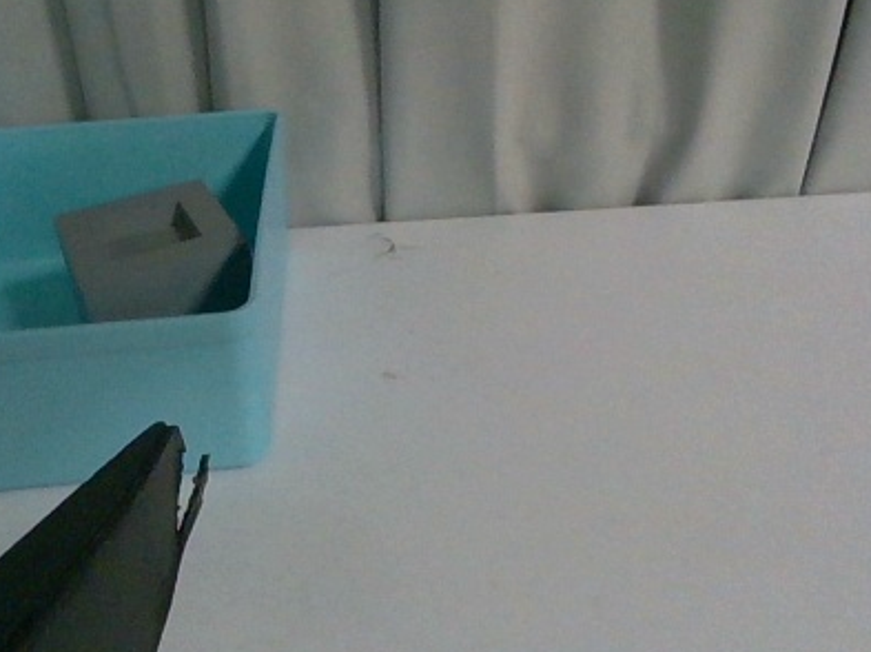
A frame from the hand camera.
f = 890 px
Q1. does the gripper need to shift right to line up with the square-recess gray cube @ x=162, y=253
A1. No.

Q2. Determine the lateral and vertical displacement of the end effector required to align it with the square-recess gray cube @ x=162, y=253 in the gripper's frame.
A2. Left 15.4 centimetres and down 17.7 centimetres.

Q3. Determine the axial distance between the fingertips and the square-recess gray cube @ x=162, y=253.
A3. 32.7 centimetres.

